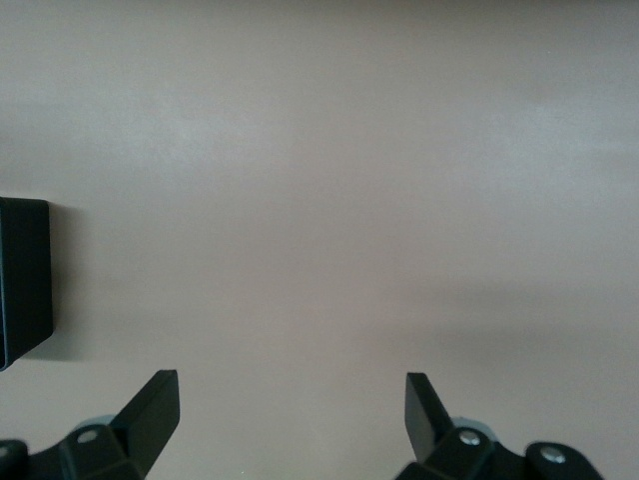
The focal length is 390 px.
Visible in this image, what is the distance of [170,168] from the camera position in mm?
583

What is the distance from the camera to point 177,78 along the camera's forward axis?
567mm

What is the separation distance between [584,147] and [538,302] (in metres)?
0.24

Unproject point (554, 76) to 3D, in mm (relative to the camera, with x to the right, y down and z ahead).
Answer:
(338, -240, 556)

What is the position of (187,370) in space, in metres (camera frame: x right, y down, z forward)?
(-0.217, 0.208, 0.620)

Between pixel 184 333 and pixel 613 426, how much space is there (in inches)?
27.80

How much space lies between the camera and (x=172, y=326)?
24.09 inches

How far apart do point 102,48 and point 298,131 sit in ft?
1.02

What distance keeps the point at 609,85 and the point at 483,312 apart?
37.8 centimetres

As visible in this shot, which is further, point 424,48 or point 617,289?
point 617,289

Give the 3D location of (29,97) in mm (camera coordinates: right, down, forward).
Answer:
(-438, -216, 574)

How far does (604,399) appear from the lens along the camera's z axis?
0.61 metres

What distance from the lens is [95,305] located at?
0.61m

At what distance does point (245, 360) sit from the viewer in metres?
0.62

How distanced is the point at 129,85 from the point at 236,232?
10.55 inches

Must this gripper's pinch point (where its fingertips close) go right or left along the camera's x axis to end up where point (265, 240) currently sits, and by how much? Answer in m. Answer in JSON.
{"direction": "left", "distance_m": 0.076}

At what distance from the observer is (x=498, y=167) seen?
0.57 metres

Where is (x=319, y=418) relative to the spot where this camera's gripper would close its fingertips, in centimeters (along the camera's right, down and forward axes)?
(0.6, 22.8, 46.2)

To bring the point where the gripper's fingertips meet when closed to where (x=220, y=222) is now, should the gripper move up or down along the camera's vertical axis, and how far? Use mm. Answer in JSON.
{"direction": "up", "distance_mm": 89}

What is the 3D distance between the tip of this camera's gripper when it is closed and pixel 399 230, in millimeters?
450

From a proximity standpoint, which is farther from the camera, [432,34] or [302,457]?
[302,457]

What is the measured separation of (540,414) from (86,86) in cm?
87.1

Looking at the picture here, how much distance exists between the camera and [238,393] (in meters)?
0.62

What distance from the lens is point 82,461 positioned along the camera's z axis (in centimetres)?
10.1

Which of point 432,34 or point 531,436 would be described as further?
point 531,436
